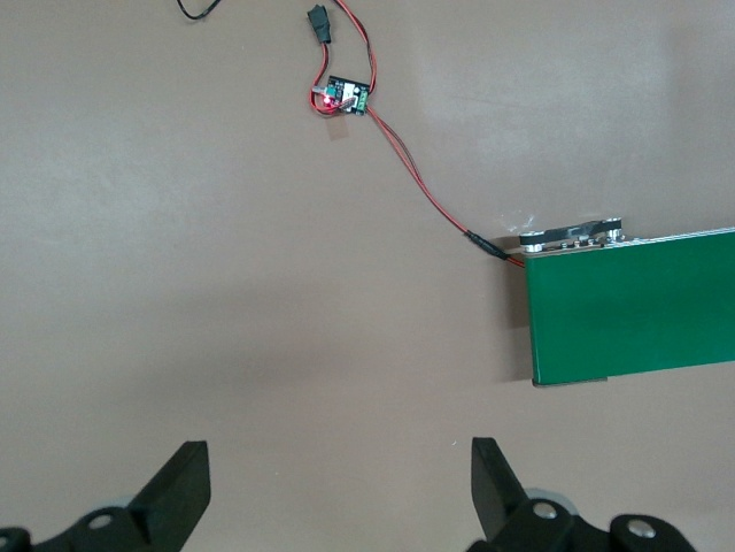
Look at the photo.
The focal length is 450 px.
How far from the tips of my gripper is the small circuit board @ (340, 89)?
A: 12.4cm B: 44.9cm C: 85.5cm D: 23.6cm
B
